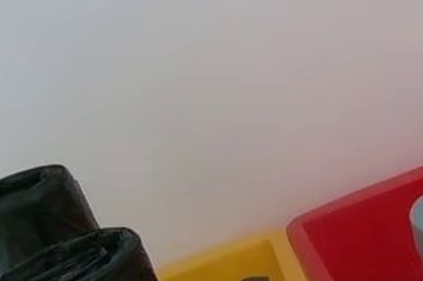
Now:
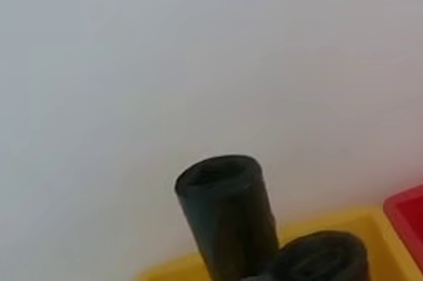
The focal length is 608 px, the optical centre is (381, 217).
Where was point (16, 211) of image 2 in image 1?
out of view
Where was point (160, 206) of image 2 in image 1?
hidden
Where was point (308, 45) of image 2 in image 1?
[159, 38]
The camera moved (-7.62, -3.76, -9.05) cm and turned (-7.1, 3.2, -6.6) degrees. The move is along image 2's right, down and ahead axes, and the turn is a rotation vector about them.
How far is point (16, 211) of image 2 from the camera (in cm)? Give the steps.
Match in image 1: out of view, so can't triangulate
Depth by eye ≈ 36.9 cm
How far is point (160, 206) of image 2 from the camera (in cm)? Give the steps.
Match in image 1: hidden, so can't triangulate
Depth by eye ≈ 41.0 cm
